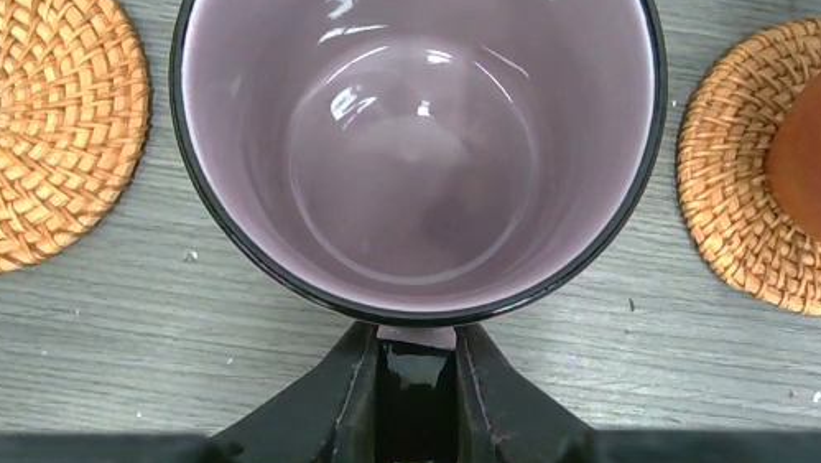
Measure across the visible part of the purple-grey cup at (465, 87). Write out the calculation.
True size ≈ 8.7 cm
Endpoints: (170, 87), (663, 87)
Size in pixels = 663 - 170 = 493 px
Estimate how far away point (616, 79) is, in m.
0.124
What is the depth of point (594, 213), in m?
0.118
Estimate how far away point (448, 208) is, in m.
0.157
